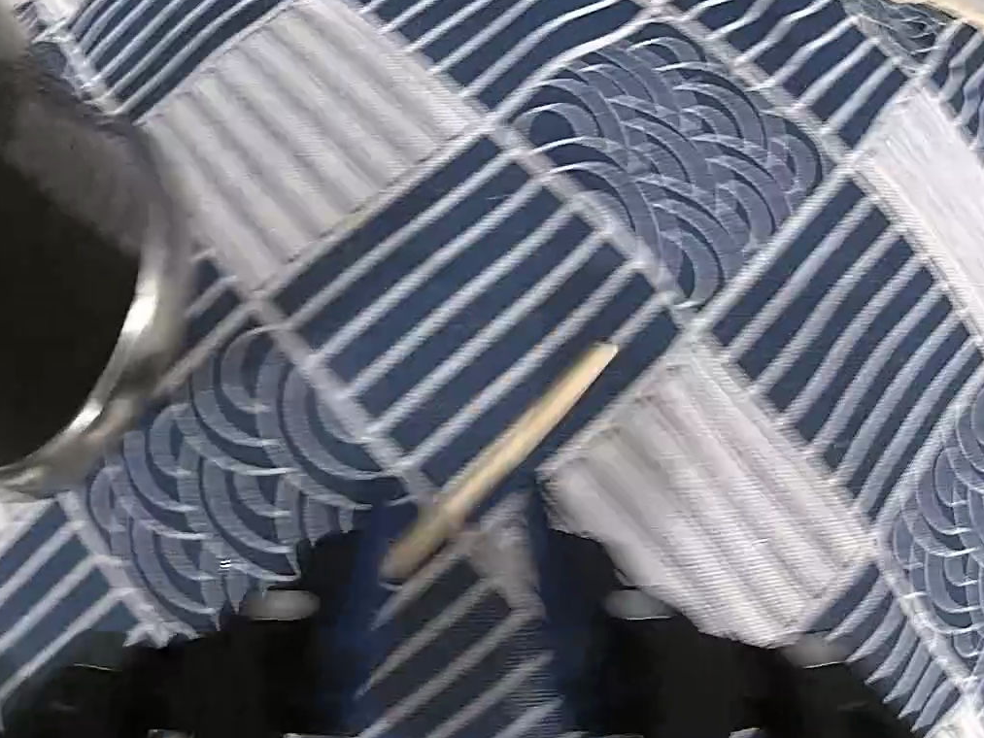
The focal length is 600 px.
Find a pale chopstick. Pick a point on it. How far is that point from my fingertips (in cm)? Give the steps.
Where the fingertips would meet: pixel (450, 510), depth ≈ 12.9 cm
Pale chopstick: pixel (494, 463), depth ≈ 13.7 cm
Forward = object depth - fingertip depth = 13.7 - 12.9 = 0.8 cm
Right of the fingertips ≈ 1.0 cm
Down from the fingertips ≈ -0.9 cm
Distance = √(forward² + right² + down²) = √(0.8² + 1.0² + (-0.9)²) = 1.6 cm
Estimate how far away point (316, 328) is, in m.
0.15
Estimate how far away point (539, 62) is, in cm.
16.0
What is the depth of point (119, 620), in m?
0.13
